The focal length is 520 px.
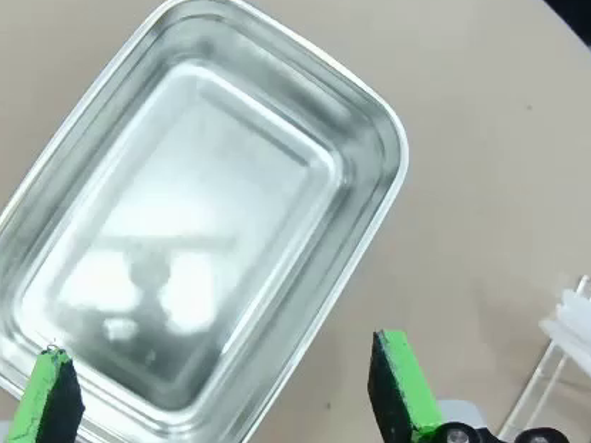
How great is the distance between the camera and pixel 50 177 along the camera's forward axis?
0.203 m

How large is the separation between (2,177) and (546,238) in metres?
0.317

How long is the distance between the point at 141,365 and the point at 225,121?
0.128 m

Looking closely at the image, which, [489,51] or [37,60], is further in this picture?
[489,51]

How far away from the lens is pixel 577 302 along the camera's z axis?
0.209m

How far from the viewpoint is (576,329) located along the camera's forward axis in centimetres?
20.8

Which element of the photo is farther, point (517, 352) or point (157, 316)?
point (517, 352)

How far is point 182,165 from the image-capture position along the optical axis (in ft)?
0.820

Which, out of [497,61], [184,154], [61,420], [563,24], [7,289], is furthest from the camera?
[563,24]

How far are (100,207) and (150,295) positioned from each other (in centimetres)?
4.9

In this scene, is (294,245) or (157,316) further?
(294,245)

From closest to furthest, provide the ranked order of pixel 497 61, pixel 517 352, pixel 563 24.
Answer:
pixel 517 352 < pixel 497 61 < pixel 563 24

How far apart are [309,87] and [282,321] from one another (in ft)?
0.368

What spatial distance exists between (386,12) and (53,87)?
0.195 meters

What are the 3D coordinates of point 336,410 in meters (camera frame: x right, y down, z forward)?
(0.023, 0.098, 0.258)

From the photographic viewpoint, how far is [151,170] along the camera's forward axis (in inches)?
9.67

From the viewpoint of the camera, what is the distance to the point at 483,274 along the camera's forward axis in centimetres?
29.2

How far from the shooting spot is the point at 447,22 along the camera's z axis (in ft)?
1.006

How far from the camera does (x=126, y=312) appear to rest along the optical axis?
0.770 ft

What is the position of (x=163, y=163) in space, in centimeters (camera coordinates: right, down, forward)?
(-6.4, -2.9, 24.7)

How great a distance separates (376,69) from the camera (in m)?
0.286

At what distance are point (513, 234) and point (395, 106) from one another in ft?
0.350

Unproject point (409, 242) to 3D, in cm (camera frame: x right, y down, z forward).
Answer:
(6.3, 1.1, 28.0)
